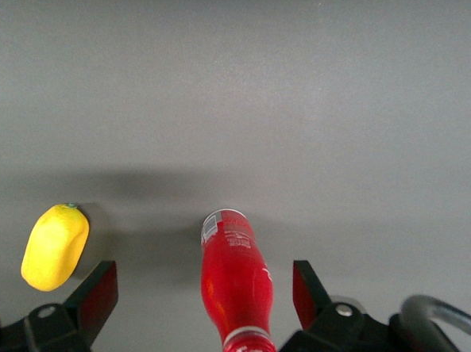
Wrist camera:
- Camera distance of the bottle? In cm, please.
= 18.8
- camera view, up or down, to get the fingers pointed at the bottle
= down
- The gripper must shift which way to line up with the bottle, left or right?
= right
